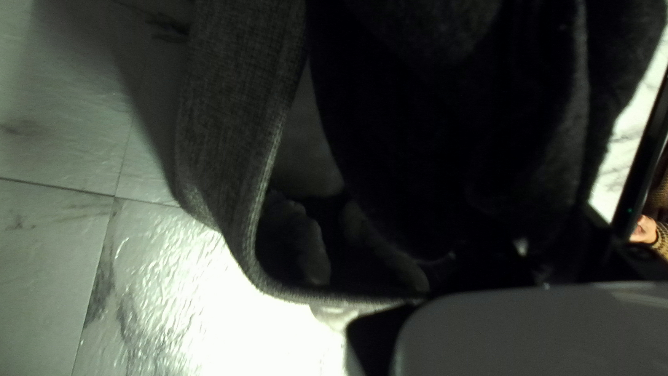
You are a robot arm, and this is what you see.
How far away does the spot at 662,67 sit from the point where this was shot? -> 54 cm.
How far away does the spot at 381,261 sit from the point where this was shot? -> 27 cm.
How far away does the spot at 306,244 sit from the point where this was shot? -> 22 cm.
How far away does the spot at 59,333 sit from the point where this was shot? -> 23 cm.
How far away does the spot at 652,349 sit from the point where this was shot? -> 6 cm.
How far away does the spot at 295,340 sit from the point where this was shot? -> 32 cm.
